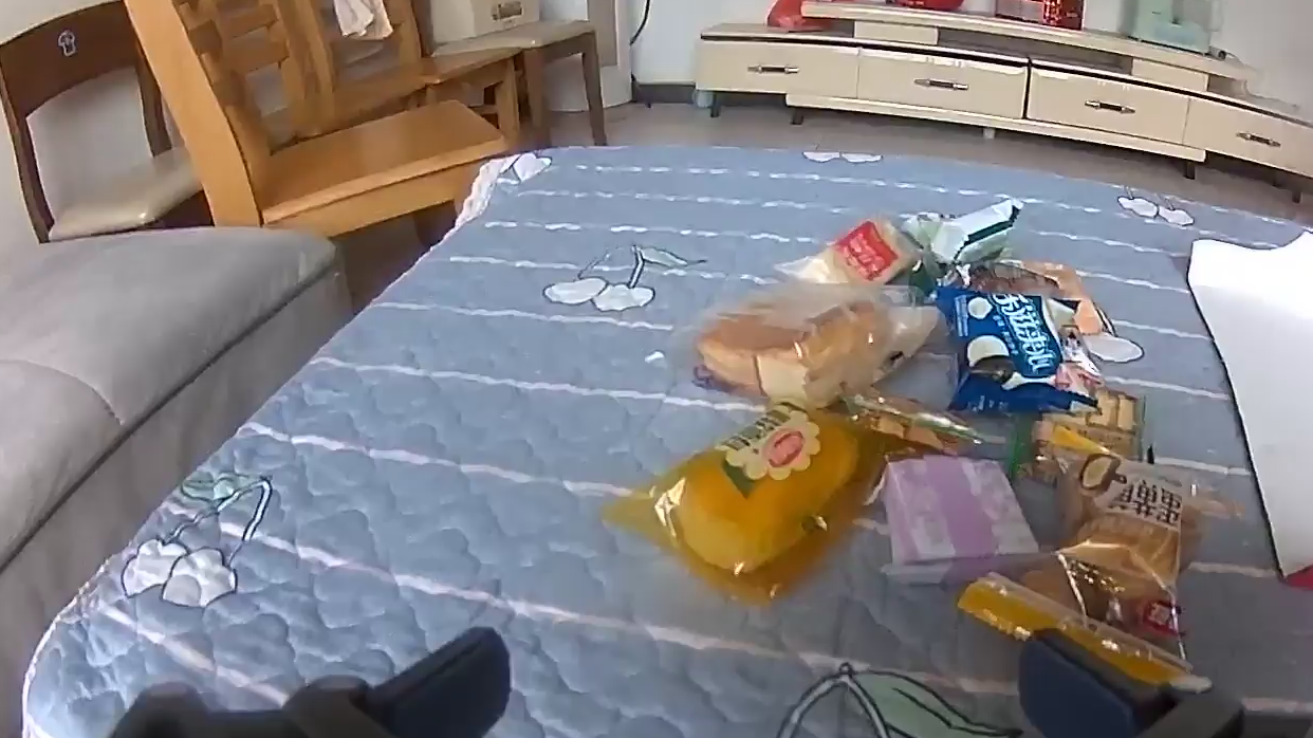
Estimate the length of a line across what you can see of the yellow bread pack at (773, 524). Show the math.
Real span ≈ 5.8 cm
Opposite edges: (722, 441), (803, 573)
Apparent span = √((803 - 722)² + (573 - 441)²) = 155 px
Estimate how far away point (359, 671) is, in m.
0.223
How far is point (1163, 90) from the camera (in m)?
2.071
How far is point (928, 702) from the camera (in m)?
0.222
